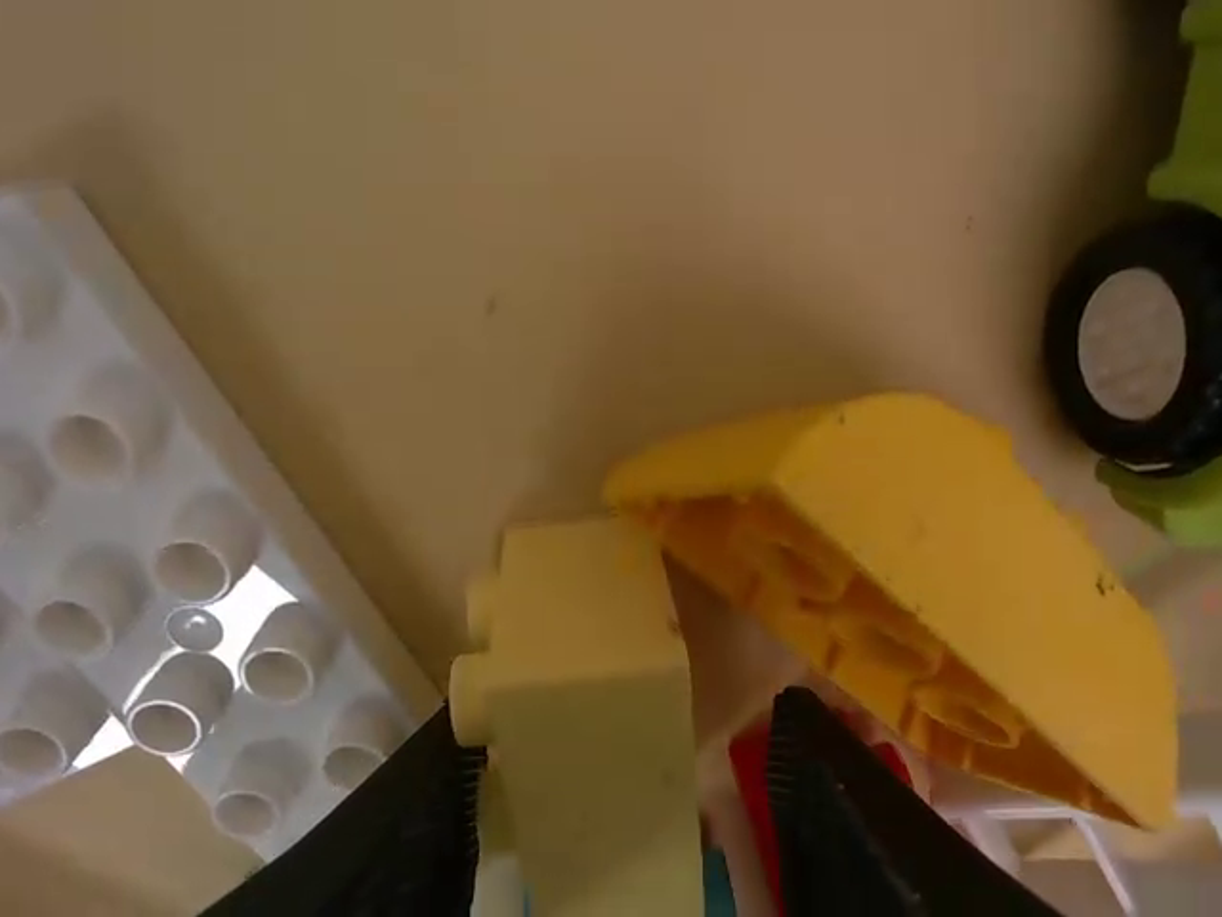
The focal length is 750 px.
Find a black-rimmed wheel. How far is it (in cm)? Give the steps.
Position in the image: (1135, 310)
Edge pixels: (1133, 226), (1133, 467)
Span in the image = 467 - 226 = 241 px
Physical span ≈ 2.7 cm
Depth = focal length * physical span / span in the image = 750 * 2.7 / 241 = 8.4 cm
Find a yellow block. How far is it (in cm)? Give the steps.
Position in the image: (575, 696)
Edge pixels: (454, 729), (690, 715)
Span in the image = sqrt((690 - 454)^2 + (729 - 715)^2) = 236 px
Physical span ≈ 2.3 cm
Depth = focal length * physical span / span in the image = 750 * 2.3 / 236 = 7.3 cm
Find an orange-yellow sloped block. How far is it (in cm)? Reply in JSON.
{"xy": [875, 526], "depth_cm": 6.8}
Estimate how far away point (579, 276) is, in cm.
9.0
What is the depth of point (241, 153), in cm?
8.1
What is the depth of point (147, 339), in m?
0.081
